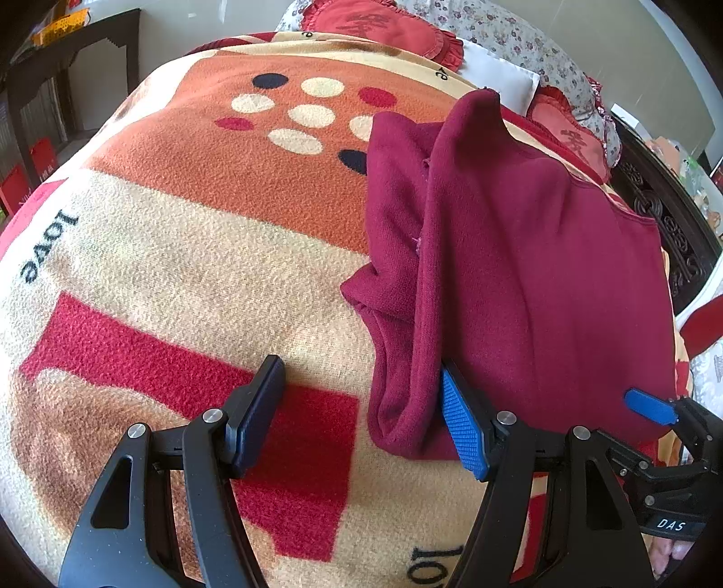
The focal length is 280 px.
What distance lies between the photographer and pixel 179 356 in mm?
100

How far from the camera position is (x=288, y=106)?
0.635 feet

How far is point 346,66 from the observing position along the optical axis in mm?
227

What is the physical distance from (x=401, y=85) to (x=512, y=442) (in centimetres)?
30.4

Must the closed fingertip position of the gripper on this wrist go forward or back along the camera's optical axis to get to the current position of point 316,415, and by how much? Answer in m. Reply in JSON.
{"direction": "back", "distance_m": 0.024}

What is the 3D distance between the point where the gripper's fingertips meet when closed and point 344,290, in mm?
38

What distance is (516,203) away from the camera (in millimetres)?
160

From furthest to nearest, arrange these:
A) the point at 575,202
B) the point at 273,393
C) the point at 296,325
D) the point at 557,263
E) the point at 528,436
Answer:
1. the point at 575,202
2. the point at 557,263
3. the point at 296,325
4. the point at 273,393
5. the point at 528,436

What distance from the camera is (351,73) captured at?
0.218 metres

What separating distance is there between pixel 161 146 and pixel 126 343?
0.136m

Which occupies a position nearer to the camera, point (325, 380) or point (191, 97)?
point (325, 380)

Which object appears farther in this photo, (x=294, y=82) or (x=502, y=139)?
(x=294, y=82)

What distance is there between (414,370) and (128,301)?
0.443 feet

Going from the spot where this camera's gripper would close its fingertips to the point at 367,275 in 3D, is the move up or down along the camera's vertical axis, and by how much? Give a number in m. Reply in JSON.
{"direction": "up", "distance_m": 0.044}

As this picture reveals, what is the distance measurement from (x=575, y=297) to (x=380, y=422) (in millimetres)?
155

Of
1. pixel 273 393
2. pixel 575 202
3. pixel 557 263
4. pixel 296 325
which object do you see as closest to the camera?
pixel 273 393

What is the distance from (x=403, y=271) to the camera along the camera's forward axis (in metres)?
0.122

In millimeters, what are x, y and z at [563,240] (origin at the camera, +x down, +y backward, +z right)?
(-42, -166, 156)

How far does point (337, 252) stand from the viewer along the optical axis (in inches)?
5.89

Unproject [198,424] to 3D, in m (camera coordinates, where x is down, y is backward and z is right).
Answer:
(0.039, -0.068, -0.048)

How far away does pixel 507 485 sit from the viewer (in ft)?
0.162

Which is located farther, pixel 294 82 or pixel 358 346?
pixel 294 82

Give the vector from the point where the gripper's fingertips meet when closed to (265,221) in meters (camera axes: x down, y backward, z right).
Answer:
(-0.076, -0.014, -0.050)

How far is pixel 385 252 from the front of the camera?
0.421 feet

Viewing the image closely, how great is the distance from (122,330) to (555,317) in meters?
0.230

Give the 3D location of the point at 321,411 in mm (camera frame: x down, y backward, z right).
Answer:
(48, -108, -15)

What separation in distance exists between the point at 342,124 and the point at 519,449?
0.237 meters
